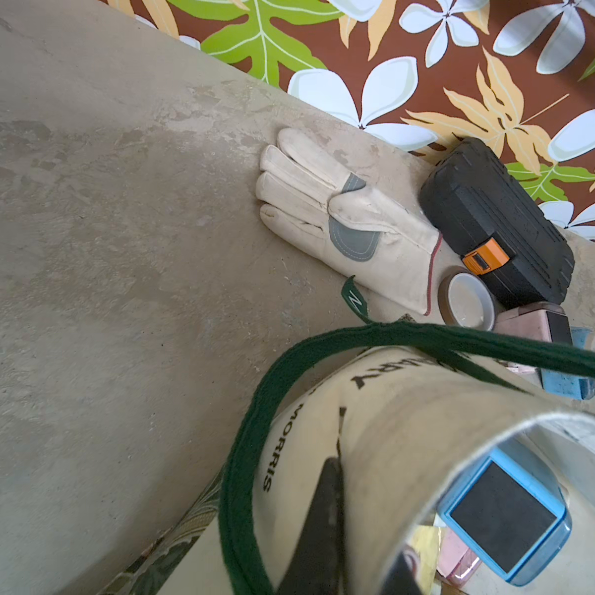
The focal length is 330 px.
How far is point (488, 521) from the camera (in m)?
0.195
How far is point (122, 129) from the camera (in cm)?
31.2
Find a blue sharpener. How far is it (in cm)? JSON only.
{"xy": [505, 520], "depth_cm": 19.2}
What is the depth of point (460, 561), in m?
0.248
